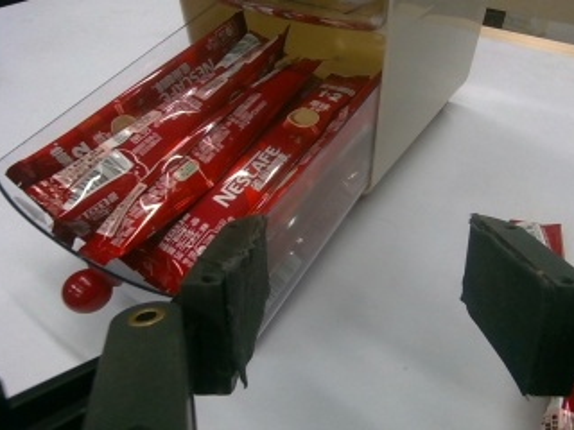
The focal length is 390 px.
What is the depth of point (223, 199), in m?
0.168
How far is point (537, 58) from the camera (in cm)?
37.8
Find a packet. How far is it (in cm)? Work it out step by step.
Position in the image: (191, 67)
Endpoints: (17, 183), (247, 27)
Span in the image = √((247 - 17)² + (183 - 27)²) = 278 px
Actual span ≈ 14.6 cm
Distance = focal length · actual span / span in the image = 390 · 14.6 / 278 = 20.5 cm
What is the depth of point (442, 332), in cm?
17.6
